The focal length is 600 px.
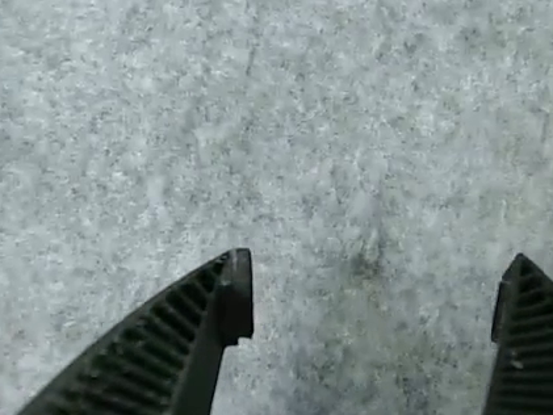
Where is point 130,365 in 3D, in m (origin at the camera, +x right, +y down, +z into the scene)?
(-0.023, 0.025, 0.097)

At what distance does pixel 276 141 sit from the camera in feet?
0.55

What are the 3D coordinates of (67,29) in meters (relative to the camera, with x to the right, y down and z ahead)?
(-0.065, -0.056, 0.184)

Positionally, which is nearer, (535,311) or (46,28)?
(535,311)

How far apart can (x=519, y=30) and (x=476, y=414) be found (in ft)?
0.34

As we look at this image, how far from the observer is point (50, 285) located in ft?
0.55

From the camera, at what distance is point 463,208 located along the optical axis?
15.7 centimetres

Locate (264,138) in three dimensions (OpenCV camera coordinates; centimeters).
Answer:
(-0.3, -2.0, 16.8)

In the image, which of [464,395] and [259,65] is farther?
[259,65]

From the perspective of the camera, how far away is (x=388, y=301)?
155mm

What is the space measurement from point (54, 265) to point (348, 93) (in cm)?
9.5

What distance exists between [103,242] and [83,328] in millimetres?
23

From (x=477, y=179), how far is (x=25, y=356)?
0.424 feet

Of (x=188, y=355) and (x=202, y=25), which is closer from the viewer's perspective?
(x=188, y=355)

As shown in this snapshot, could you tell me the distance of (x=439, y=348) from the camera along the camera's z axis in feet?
0.49

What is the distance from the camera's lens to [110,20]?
18.2 centimetres

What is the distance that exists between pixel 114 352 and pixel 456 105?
0.11m

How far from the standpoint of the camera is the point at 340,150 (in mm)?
165

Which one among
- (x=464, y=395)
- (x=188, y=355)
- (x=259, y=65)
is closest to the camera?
(x=188, y=355)

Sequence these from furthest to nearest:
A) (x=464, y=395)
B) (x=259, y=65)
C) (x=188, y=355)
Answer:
(x=259, y=65)
(x=464, y=395)
(x=188, y=355)

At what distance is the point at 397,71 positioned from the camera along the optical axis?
168mm

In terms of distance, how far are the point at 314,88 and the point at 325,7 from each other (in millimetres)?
26

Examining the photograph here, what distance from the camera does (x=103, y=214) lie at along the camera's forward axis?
6.65 inches
